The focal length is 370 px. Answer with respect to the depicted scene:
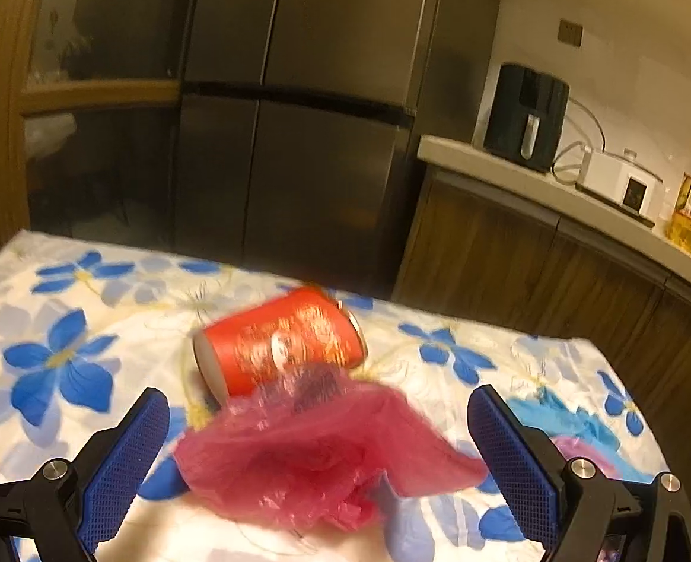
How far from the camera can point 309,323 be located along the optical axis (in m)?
0.208

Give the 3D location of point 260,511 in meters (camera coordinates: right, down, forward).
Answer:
(-0.037, 0.104, 0.139)

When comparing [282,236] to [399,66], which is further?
[282,236]

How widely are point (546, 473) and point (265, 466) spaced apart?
0.116 metres

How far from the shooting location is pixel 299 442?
131mm

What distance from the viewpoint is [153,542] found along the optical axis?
0.116 m

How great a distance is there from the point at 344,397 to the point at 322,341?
88 mm

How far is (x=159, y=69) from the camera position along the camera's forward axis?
914 mm

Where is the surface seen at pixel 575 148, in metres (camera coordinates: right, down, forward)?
(0.716, -0.410, 0.922)

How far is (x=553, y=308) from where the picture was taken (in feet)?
2.337

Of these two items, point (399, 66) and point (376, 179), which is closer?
point (399, 66)

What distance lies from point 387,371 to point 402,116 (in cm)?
54.7

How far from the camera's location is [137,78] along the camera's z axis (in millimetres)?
872

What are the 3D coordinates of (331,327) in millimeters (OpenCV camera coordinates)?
(-8, 27, 210)

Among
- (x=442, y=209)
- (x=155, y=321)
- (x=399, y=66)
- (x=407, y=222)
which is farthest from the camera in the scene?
(x=407, y=222)

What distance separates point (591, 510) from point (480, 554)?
0.135 m

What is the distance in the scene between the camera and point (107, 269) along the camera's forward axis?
302mm

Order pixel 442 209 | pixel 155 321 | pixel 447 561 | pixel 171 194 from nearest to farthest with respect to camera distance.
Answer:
pixel 447 561 < pixel 155 321 < pixel 442 209 < pixel 171 194

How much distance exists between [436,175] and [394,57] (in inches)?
10.76

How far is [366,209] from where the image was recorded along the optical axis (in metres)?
0.738

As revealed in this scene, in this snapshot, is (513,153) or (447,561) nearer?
(447,561)

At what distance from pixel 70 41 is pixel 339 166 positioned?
2.702ft

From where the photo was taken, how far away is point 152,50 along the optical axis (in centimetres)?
86.2
